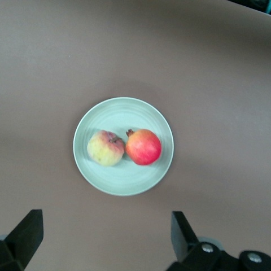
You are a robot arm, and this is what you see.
How far left/right must the TCP travel to sit in line with the plate at pixel column 122, row 116? A rough figure will do. In the left-right direction, the plate at pixel column 122, row 116 is displaced from the claw by 0.01 m right.
Tool tip moves 0.18 m along its heading. Still short of the plate at pixel column 122, row 116 afterwards? Yes.
